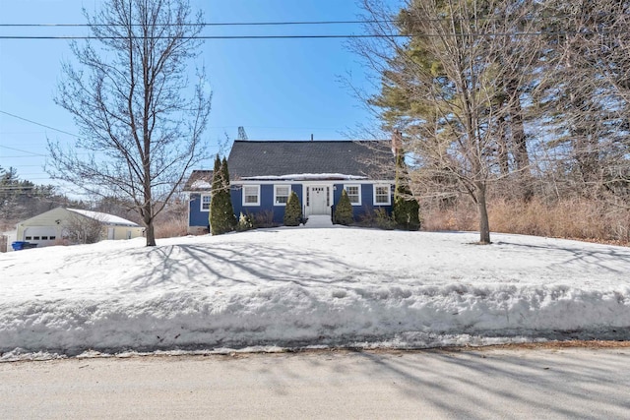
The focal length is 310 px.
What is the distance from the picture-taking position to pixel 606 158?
13.0 metres

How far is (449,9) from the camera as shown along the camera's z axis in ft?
32.7

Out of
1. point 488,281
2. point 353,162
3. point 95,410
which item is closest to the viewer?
point 95,410

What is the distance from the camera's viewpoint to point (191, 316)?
4.26 meters

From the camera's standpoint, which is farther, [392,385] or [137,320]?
[137,320]

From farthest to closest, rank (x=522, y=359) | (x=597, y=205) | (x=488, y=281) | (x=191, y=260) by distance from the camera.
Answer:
1. (x=597, y=205)
2. (x=191, y=260)
3. (x=488, y=281)
4. (x=522, y=359)

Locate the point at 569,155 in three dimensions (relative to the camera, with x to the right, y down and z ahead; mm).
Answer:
(9723, -2069, 12000)

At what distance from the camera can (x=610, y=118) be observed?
41.1 ft

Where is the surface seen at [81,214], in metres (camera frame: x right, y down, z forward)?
(-20.77, 0.44, 27.91)

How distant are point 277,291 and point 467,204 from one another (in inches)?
665

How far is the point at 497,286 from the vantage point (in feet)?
16.3

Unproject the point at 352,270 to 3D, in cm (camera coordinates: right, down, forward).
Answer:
(76, 123, 632)

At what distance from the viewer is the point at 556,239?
11.8 metres

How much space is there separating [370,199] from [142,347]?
15.4 meters

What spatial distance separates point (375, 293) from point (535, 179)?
41.6ft

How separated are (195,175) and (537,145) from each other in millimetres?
12963

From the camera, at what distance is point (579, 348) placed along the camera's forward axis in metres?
3.79

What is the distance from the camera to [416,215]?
53.3 feet

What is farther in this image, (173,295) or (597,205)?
(597,205)

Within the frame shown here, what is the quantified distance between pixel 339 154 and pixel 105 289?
17.0m

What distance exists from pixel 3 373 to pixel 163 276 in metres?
3.08

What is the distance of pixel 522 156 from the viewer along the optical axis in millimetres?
10172

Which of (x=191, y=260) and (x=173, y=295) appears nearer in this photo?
(x=173, y=295)
